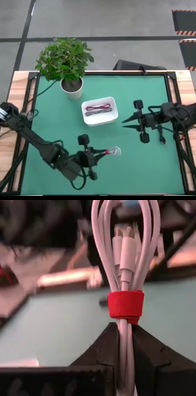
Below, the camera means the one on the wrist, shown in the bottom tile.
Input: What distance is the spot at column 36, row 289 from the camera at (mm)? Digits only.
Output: 831
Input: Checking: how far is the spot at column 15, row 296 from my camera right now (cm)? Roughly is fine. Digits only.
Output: 329
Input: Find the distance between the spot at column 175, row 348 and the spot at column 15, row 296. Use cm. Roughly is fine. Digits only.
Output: 335
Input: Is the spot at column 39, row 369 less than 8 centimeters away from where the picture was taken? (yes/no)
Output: Yes.
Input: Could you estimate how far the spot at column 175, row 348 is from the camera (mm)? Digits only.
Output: 395
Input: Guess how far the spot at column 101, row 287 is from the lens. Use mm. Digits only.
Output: 700
